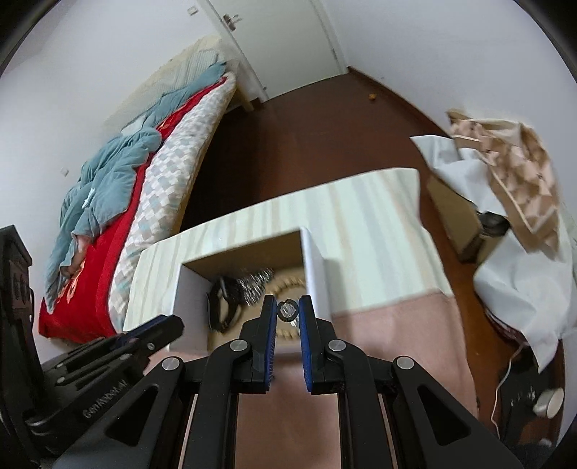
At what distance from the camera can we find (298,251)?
26.5 cm

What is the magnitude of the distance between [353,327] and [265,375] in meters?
0.182

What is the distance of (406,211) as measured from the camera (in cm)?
27.0

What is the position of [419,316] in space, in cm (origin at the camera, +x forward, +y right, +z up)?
(19.9, 14.2, -7.6)

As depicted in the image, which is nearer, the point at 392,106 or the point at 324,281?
the point at 324,281

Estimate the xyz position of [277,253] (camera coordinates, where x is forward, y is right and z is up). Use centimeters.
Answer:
(26.7, -1.1, -1.0)

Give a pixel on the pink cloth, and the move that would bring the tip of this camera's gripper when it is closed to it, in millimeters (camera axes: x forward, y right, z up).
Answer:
(390,324), offset (80, 109, -48)

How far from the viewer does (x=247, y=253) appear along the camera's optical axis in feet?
0.871

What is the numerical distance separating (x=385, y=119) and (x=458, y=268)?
981 mm

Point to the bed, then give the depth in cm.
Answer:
(158, 173), 65.5 cm

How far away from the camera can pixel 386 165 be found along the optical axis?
91.0 cm

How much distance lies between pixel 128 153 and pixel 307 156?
89.8 centimetres

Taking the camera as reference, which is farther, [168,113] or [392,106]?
[168,113]

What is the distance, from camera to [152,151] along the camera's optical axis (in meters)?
0.755

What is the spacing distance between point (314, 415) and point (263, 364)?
185 mm

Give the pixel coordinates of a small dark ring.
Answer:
(287, 311)

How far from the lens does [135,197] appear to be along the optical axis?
595 millimetres

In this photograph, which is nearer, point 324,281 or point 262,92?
point 324,281

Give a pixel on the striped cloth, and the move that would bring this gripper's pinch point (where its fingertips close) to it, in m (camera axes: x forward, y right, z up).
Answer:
(375, 224), offset (0.148, 0.116, 0.065)

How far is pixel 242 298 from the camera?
295 millimetres

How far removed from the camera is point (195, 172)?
2.442 feet
